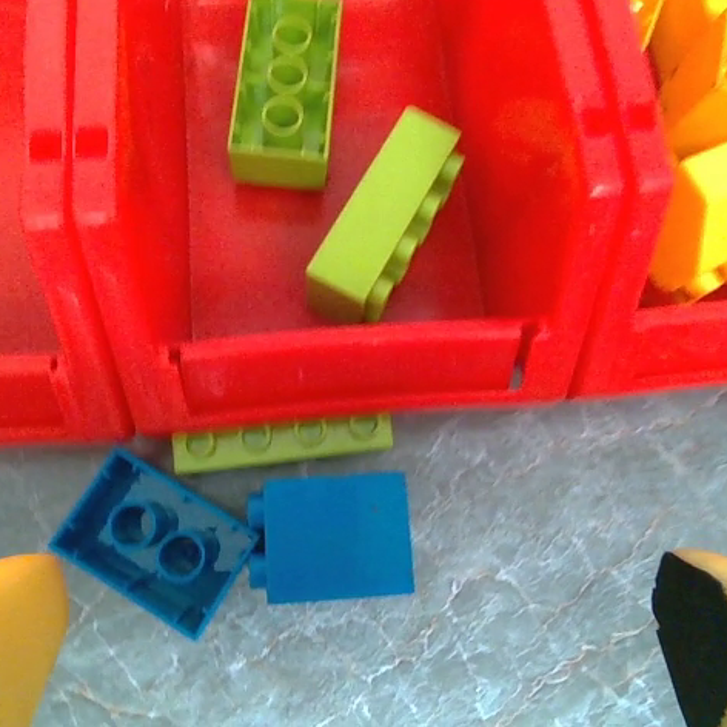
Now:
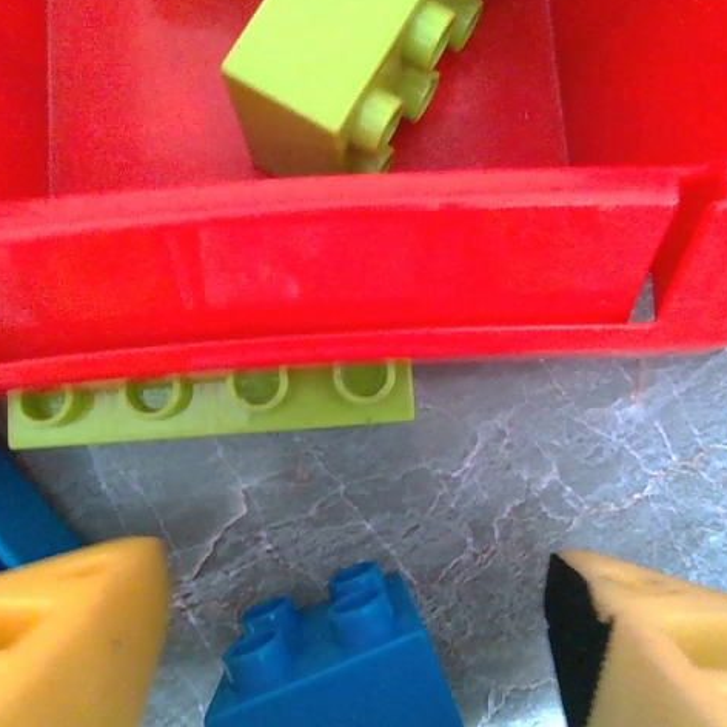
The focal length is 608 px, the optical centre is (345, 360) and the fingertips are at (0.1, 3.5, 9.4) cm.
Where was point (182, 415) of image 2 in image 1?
[270, 450]
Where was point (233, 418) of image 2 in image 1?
[297, 450]
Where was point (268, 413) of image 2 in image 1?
[315, 447]
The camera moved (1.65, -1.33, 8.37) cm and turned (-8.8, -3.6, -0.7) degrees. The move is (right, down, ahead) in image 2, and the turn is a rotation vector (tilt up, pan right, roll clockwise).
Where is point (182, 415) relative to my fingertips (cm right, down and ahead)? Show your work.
In image 1: (270, 450)
Lens distortion: small
With the camera's turn undone = (270, 450) rotated by (8.8, 3.6, 0.7) degrees = (309, 355)
Disparity in x = 309 - 182 = 127 px
Pixels from centre = 309 - 345 = -36 px
Depth = (focal length * move right - pixels from centre * move ahead) / disparity = (608 * 1.65 - (-36) * 8.37) / 127 = (1003.2 - (-301.32)) / 127 = 1304.52 / 127 = 10.3 cm
Right of the camera = (x - centre x) * depth / focal length = (182 - 345) * 10.3 / 608 = -2.8 cm
Down from the camera = (y - centre y) * depth / focal length = (415 - 360) * 10.3 / 608 = 0.9 cm
Offset = (right, down, depth) - fingertips = (-2.8, 0.9, 10.3) - (0.1, 3.5, 9.4) = (-2.9, -2.6, 0.9) cm
Is that point where the fingertips would close? no
